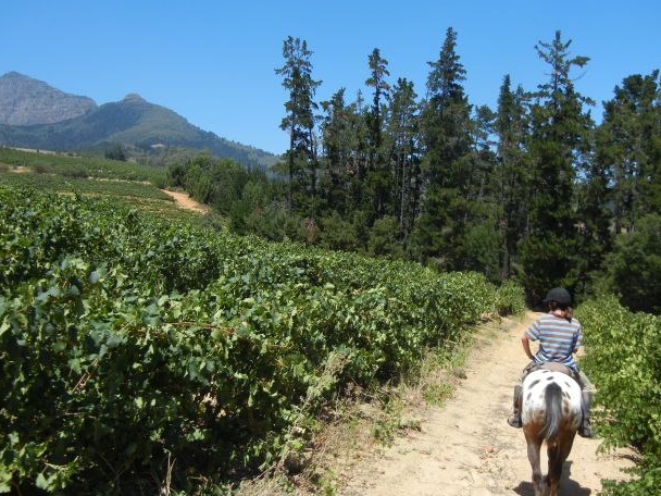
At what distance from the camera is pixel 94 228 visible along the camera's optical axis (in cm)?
1108

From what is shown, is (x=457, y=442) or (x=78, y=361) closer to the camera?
(x=78, y=361)

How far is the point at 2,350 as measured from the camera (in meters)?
3.10

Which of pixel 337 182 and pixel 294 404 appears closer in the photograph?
pixel 294 404

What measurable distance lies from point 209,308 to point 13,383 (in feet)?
7.08

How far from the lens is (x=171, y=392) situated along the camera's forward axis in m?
4.31

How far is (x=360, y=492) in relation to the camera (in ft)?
17.0

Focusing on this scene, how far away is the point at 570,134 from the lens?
40.2 meters

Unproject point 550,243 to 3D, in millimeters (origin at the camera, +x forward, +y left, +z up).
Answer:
(38137, -15871, 351)

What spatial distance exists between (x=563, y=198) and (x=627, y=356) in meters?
33.0

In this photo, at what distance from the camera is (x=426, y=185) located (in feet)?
173

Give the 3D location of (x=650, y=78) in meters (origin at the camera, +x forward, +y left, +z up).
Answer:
(51.77, -31.21, 16.47)

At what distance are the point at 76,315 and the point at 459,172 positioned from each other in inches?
1853

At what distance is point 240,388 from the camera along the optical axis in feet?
16.0

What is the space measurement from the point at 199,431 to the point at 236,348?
0.75 m

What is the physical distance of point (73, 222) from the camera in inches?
438

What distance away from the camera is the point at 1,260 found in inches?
222

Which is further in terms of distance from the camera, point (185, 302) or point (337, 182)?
point (337, 182)

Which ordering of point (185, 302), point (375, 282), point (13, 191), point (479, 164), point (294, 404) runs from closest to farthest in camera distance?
point (185, 302), point (294, 404), point (375, 282), point (13, 191), point (479, 164)

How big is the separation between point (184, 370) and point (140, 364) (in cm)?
36

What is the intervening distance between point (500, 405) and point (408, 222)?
45.8 meters

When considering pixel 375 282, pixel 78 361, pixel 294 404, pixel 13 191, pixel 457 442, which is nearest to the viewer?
pixel 78 361

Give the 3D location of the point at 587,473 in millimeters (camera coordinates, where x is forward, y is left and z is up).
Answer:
(6104, -3001, -2632)
